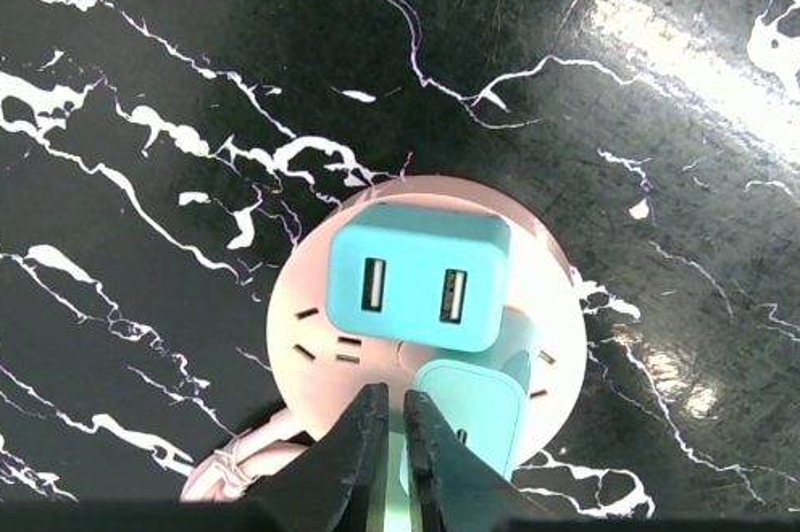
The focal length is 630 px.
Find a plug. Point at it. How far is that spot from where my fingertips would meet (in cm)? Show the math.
Where the fingertips would meet: at (397, 406), depth ≈ 14.9 cm
Plug: at (415, 271), depth ≈ 13.9 cm
Forward = object depth − fingertip depth = 13.9 − 14.9 = -1.0 cm
Right of the fingertips ≈ 0.4 cm
Down from the fingertips ≈ -3.1 cm
Total distance = √(forward² + right² + down²) = √((-1.0)² + 0.4² + (-3.1)²) = 3.3 cm
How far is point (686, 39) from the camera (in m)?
0.18
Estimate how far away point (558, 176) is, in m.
0.20
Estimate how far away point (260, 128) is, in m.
0.21
